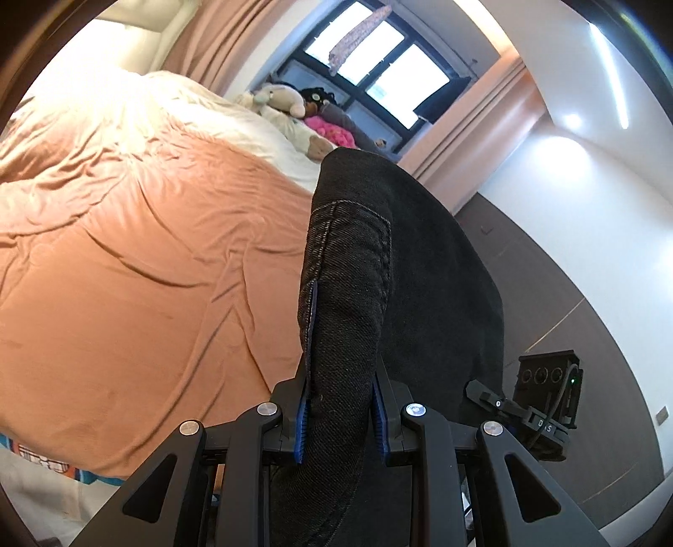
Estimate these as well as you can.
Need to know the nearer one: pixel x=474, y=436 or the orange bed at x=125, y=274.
pixel x=474, y=436
